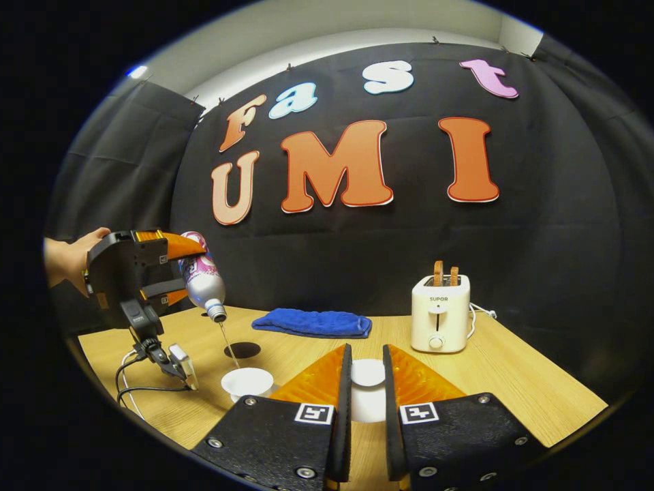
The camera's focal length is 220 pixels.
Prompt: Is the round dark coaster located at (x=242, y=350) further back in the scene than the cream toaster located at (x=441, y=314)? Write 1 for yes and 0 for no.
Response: 1

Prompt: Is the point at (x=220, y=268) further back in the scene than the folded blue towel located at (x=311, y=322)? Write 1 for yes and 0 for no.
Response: 1

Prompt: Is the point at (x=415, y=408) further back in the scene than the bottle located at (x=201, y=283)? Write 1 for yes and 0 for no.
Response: 0

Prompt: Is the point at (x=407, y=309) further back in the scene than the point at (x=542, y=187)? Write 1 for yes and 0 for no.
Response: 1

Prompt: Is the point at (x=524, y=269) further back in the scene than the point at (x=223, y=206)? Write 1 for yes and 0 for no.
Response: 0

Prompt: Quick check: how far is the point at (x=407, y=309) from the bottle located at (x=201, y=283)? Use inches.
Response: 22.6 in

